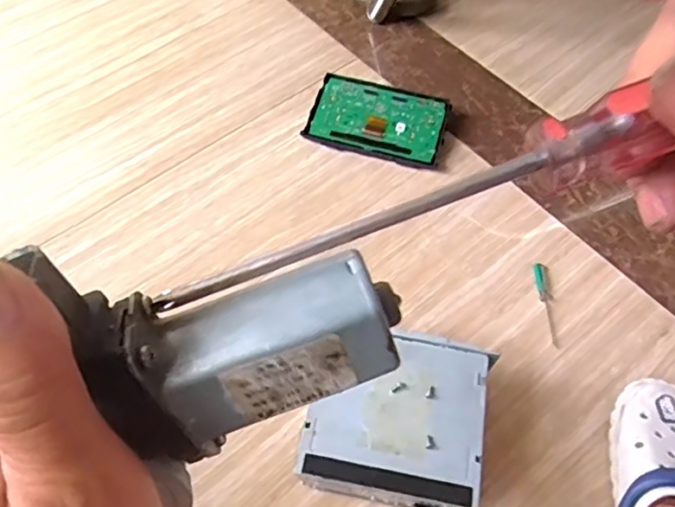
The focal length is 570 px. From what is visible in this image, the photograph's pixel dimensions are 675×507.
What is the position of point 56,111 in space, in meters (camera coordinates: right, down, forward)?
(-0.437, -0.221, 0.894)

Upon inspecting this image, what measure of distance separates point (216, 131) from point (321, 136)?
0.156 meters

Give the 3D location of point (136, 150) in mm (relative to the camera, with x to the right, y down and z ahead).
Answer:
(-294, -151, 837)

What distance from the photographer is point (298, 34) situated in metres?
0.951

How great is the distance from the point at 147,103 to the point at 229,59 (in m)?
0.147

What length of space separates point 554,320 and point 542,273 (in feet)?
0.202

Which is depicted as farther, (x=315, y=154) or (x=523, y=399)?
(x=315, y=154)

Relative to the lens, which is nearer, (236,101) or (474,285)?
(474,285)

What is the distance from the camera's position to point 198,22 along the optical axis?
963 mm

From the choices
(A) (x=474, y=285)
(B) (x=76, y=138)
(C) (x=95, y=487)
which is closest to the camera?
(C) (x=95, y=487)

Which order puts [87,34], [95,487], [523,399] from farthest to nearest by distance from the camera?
[87,34] → [523,399] → [95,487]

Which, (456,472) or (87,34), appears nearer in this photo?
(456,472)

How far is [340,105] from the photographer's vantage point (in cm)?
84.5

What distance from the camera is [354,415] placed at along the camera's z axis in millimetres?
555

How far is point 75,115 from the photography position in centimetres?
89.4

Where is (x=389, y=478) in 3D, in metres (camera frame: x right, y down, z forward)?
(0.049, 0.213, 0.544)

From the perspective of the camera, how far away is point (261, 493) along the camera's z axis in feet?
2.048

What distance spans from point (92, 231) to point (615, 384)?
0.692 metres

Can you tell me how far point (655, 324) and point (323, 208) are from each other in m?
0.451

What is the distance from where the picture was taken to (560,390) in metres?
0.689

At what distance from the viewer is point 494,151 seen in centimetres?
83.7

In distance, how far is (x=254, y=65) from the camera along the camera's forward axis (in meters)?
0.903

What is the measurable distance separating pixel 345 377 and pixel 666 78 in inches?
4.36
